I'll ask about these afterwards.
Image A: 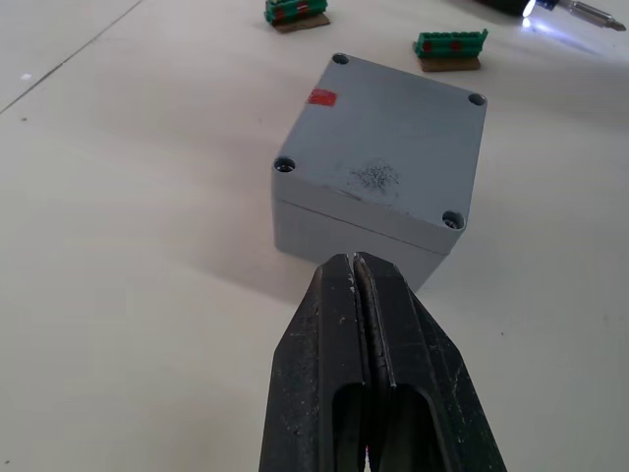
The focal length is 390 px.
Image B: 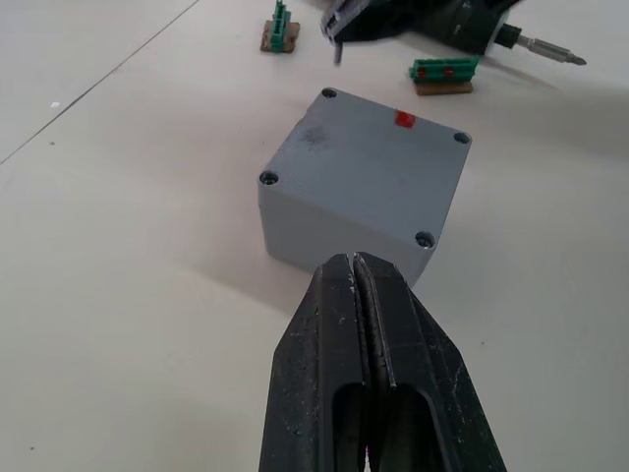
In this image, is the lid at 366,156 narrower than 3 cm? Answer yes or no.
no
